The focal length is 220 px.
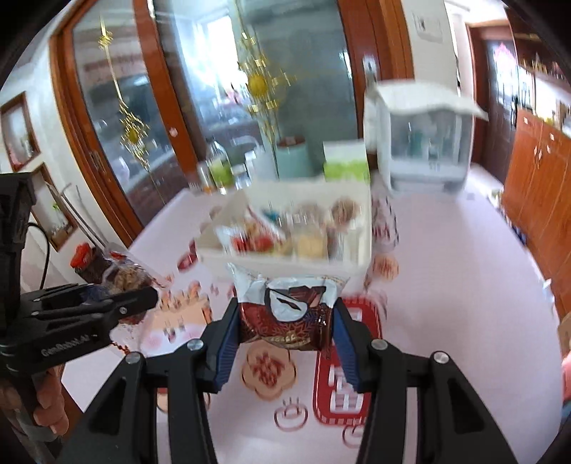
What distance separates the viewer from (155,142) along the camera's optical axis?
0.752 m

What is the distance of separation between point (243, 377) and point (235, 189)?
0.596m

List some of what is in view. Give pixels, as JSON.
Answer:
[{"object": "box", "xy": [364, 221]}]

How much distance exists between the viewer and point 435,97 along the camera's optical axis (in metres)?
0.312

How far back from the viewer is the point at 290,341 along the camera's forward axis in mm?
98

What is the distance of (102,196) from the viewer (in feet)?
3.068

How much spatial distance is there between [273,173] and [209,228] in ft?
1.045

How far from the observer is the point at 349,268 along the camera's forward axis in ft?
0.921

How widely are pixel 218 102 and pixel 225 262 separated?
0.569 metres

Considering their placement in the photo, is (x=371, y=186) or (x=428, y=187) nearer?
(x=428, y=187)

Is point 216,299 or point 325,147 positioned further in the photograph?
point 325,147

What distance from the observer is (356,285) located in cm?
31.5

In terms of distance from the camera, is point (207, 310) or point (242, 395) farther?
point (207, 310)

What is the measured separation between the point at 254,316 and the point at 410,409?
26.7 centimetres

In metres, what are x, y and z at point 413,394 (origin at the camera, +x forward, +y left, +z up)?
(0.203, -0.168, -0.197)

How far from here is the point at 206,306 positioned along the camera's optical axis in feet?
1.246

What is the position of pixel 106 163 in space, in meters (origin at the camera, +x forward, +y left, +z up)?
(0.827, 0.985, 0.452)

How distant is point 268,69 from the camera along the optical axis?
49.7cm
